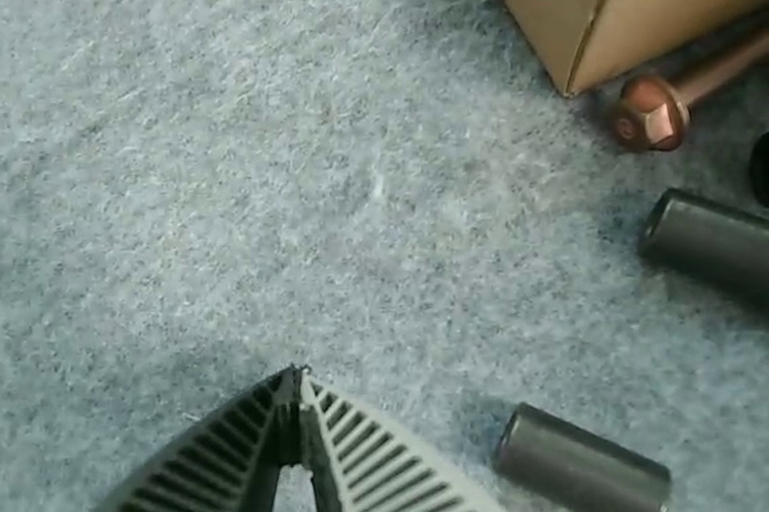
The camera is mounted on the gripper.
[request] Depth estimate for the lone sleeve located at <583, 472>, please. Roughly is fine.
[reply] 13 cm
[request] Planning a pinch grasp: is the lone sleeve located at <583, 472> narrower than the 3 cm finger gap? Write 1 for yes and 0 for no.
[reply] 1
